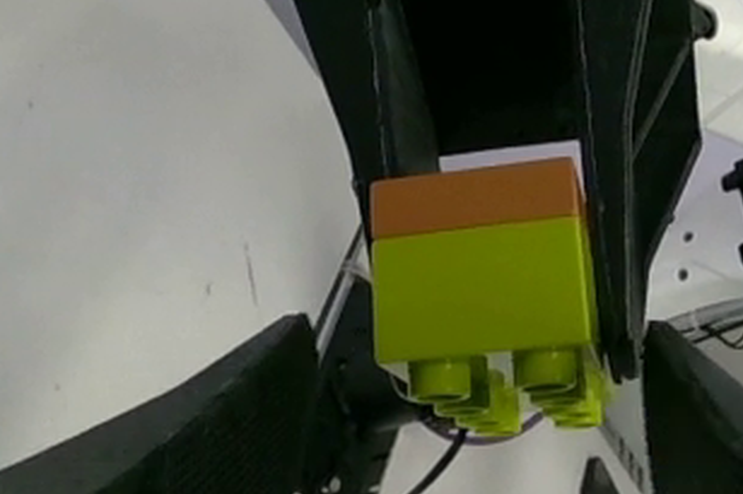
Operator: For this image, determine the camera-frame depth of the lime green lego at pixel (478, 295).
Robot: 14 centimeters
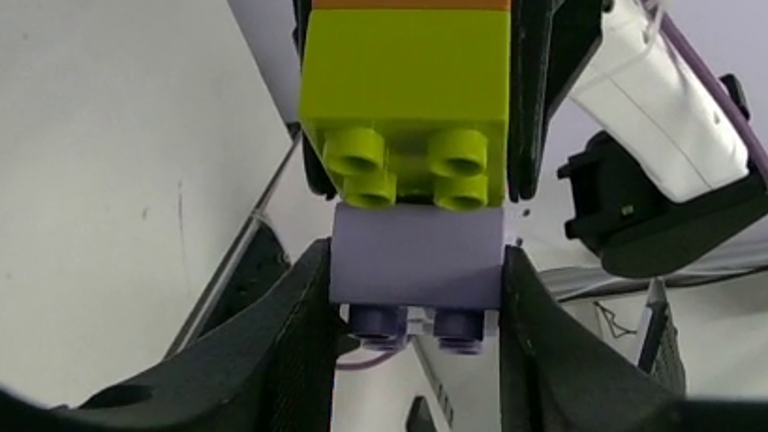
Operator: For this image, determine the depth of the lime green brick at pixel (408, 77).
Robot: 11 centimeters
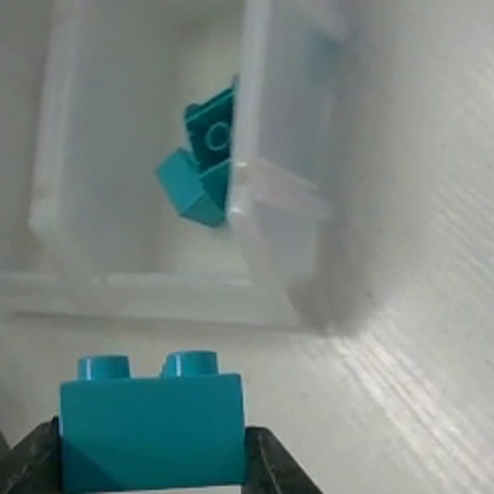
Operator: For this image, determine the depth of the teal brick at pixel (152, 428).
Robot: 13 centimeters
